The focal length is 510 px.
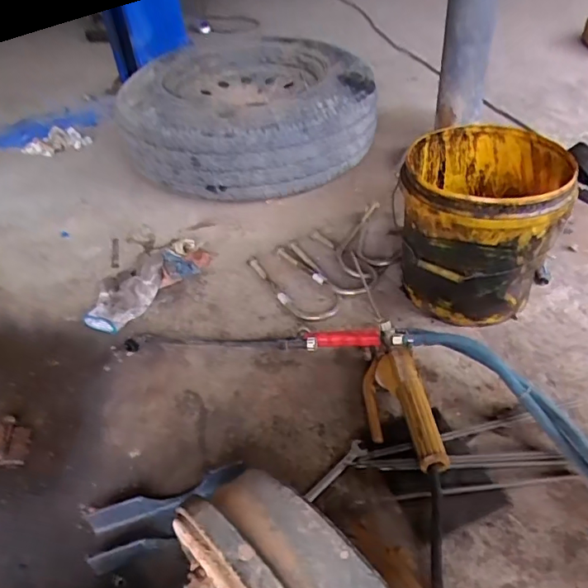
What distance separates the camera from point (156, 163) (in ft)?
3.86

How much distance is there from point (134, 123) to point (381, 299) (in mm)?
701

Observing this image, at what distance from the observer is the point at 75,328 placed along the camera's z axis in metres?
0.93

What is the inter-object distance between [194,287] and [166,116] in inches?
16.18

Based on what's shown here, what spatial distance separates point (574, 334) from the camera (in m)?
0.84

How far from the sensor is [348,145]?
46.69 inches

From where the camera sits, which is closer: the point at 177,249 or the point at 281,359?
the point at 281,359

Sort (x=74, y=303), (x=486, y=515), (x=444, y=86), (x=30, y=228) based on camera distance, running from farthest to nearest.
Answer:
(x=30, y=228) > (x=444, y=86) > (x=74, y=303) > (x=486, y=515)

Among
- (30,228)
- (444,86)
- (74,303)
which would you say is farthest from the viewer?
(30,228)

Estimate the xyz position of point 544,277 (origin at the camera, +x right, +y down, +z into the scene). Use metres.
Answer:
(0.460, -0.031, 0.934)

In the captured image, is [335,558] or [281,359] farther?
[281,359]

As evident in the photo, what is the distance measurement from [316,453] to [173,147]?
75.4 cm

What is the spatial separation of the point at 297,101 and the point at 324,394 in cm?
65.9

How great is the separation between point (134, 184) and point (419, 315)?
81.6 centimetres

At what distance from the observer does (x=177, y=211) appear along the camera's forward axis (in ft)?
4.15

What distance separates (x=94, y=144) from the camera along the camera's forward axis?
59.43 inches

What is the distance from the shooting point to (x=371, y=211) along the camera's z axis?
1118 mm

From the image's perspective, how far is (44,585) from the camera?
604 millimetres

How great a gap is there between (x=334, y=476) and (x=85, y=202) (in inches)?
35.97

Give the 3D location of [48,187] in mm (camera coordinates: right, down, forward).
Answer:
(-626, -271, 1298)

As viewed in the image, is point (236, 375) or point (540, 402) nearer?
point (540, 402)

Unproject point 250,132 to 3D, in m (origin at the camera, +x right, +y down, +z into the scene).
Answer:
(-0.092, -0.344, 1.086)

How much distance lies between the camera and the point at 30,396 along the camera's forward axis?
0.82m
